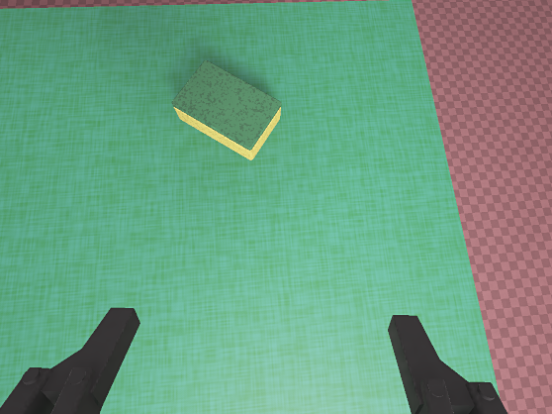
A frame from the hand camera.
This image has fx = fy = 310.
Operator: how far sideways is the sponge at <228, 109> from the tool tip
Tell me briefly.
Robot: It comes to 52 millimetres left.
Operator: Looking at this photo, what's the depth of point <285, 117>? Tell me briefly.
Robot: Looks like 342 millimetres.
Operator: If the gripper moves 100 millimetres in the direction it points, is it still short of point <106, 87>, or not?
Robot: yes
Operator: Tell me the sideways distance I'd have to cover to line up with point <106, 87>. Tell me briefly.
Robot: Probably 194 millimetres left.
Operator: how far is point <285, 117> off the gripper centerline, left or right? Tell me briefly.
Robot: I'd say 4 millimetres right.
